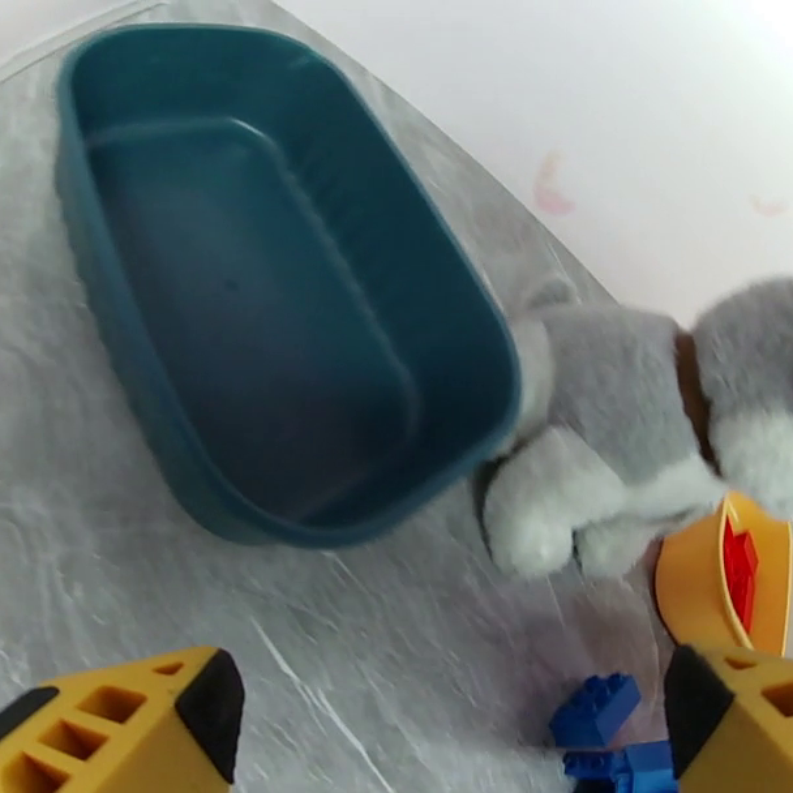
Rotate this image 180 degrees: would the small blue lego at (596, 711) then appear higher than the plush dog at (647, 416)?
A: yes B: no
A
Which half of the photo, right or left, would you crop off to get rid of the part of the yellow tray at (694, 604)?
A: right B: left
A
Which side, right or left, should the arm veer to avoid clipping the small blue lego at (596, 711)?
A: left B: right
A
If you scatter-plot the objects' pixel coordinates on matplotlib's default y-up axes without inverting them, which of the small blue lego at (596, 711) or the plush dog at (647, 416) is plotted higher?
A: the plush dog B: the small blue lego
B
For a person standing where the camera is and facing the same way, which hand, left or right, is farther from the small blue lego at (596, 711)?
A: left B: right
A
Which way should the camera pan to bring the yellow tray at (694, 604) to the centre of the view, left or right?
A: right B: left
A
